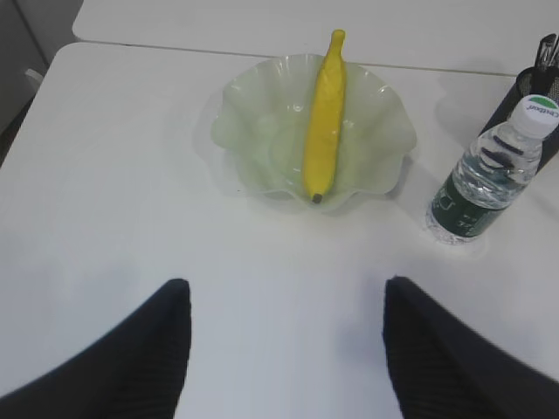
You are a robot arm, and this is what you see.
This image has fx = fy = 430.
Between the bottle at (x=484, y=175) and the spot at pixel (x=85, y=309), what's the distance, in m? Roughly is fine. about 0.37 m
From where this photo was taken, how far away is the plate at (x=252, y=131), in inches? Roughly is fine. about 20 in
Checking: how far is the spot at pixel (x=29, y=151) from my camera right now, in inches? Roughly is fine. about 19 in
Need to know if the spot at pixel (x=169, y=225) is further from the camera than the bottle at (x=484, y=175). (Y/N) Y
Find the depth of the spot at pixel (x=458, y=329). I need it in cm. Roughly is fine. about 9 cm
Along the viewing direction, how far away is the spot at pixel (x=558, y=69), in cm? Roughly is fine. about 47 cm
